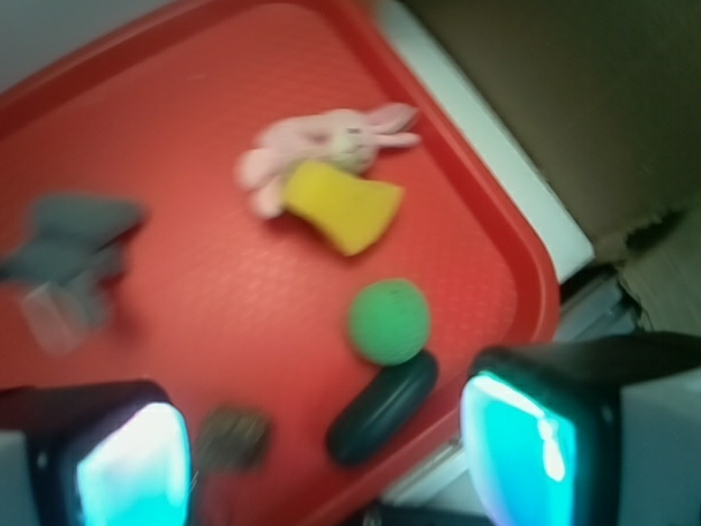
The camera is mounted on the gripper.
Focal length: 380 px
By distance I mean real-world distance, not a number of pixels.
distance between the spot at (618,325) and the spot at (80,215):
0.32 m
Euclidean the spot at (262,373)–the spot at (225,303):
0.04 m
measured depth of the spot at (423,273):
0.23 m
